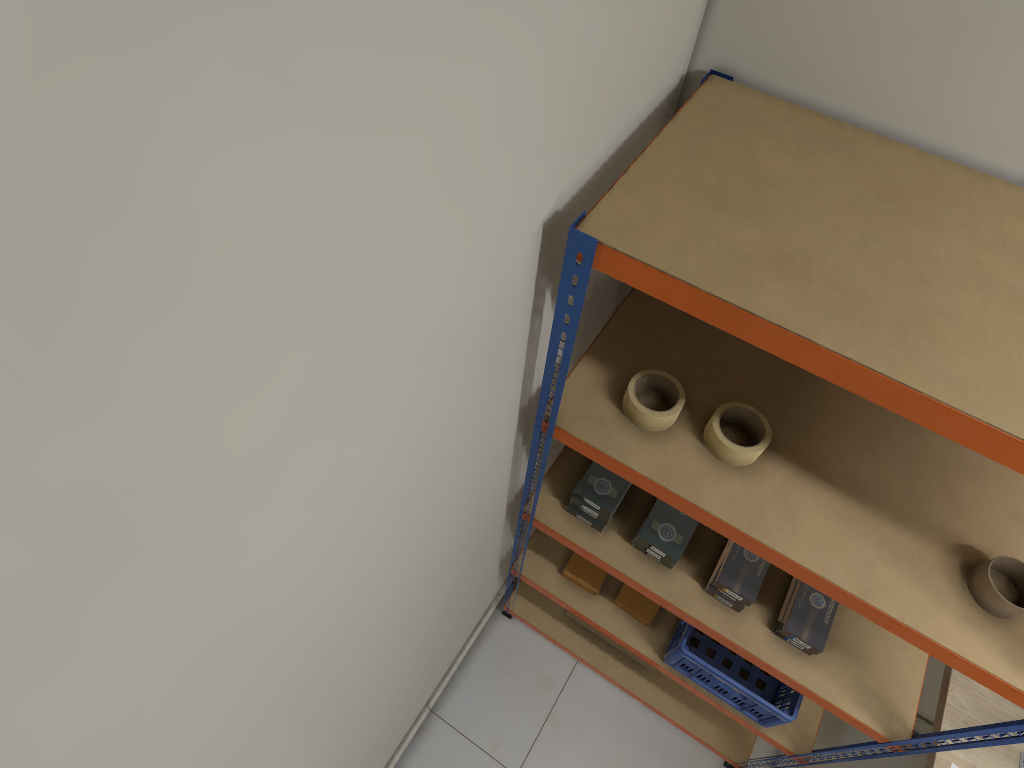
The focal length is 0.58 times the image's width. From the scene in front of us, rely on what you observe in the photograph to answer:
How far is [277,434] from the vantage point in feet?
1.55

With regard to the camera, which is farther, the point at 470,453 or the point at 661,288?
the point at 470,453

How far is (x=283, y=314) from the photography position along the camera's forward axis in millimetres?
409

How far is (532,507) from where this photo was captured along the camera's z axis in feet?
4.47

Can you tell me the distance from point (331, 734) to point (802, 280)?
1057 millimetres

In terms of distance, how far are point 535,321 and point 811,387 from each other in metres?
0.58

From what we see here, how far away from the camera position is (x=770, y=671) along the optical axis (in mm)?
1275

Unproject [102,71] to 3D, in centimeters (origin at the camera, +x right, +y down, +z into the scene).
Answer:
(-16.3, -12.4, 24.2)

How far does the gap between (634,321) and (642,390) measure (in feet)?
0.54

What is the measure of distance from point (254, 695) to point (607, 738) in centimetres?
165.5

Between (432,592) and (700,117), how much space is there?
97.8 centimetres

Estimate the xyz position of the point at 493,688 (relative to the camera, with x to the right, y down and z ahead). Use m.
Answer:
(-0.063, 1.032, 2.059)

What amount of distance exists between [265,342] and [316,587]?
0.39 metres

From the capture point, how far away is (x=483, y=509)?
1.26m

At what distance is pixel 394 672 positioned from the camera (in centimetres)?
128.4

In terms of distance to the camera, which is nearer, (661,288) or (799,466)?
(661,288)

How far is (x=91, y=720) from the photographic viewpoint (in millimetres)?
444

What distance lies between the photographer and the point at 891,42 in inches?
31.80

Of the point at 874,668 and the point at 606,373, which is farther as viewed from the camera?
the point at 874,668

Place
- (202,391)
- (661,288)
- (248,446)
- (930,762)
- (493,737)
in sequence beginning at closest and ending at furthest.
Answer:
(202,391) → (248,446) → (661,288) → (930,762) → (493,737)

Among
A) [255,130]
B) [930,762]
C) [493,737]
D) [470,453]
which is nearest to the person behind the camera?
[255,130]

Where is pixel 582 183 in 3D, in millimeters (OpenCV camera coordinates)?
(94, -266, 806)

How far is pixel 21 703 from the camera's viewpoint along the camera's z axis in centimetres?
37.4
